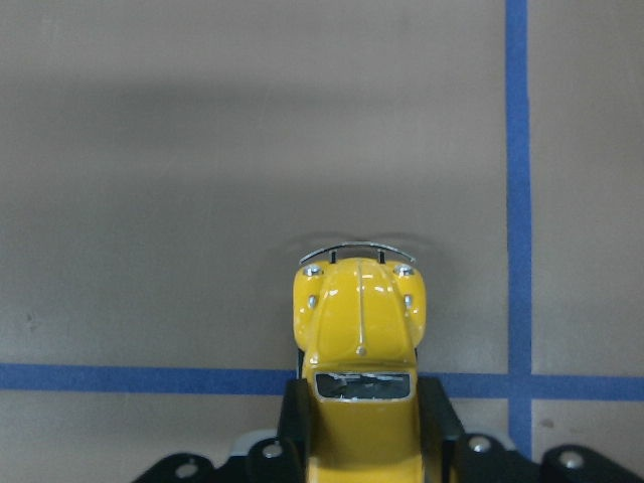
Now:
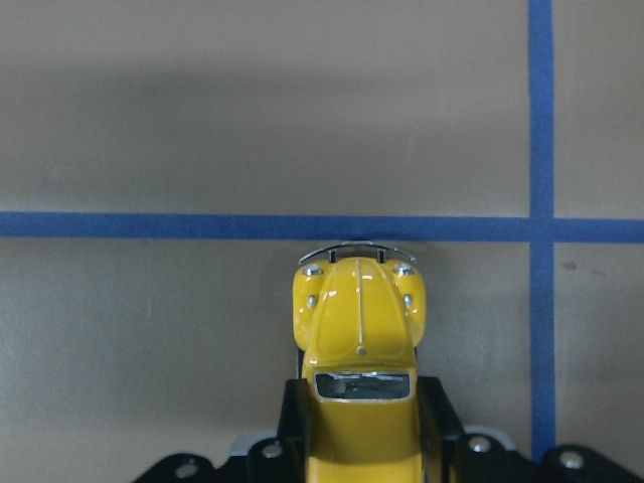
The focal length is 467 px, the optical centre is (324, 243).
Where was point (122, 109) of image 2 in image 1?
[104, 257]
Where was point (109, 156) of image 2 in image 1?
[89, 305]
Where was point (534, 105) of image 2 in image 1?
[512, 259]
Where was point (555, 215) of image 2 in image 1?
[533, 370]
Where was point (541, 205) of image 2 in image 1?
[519, 360]
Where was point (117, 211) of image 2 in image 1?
[94, 362]
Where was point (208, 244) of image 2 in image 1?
[186, 396]
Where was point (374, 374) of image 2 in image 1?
moved
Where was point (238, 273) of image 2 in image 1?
[216, 427]
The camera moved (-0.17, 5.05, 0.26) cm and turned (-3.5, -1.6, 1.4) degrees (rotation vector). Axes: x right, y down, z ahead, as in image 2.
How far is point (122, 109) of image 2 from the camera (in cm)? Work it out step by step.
Match in image 1: (104, 257)
Lens distortion: small
With the camera's turn undone = (104, 257) rotated by (3.5, 1.6, -1.4) degrees = (120, 234)
Disparity in y = 234 - 109 = 125 px
Pixels from centre = 234 - 243 = -9 px
Depth = (focal length × move down - pixels from centre × move ahead) / disparity = (467 × 5.05 - (-9) × 0.26) / 125 = (2358.35 - (-2.34)) / 125 = 2360.69 / 125 = 18.9 cm
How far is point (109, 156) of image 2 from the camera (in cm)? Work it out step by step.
Match in image 1: (89, 305)
Lens distortion: small
With the camera's turn undone = (89, 305) rotated by (3.5, 1.6, -1.4) degrees = (108, 281)
Disparity in y = 281 - 156 = 125 px
Pixels from centre = 281 - 243 = 38 px
Depth = (focal length × move down - pixels from centre × move ahead) / disparity = (467 × 5.05 - 38 × 0.26) / 125 = (2358.35 - 9.88) / 125 = 2348.47 / 125 = 18.8 cm
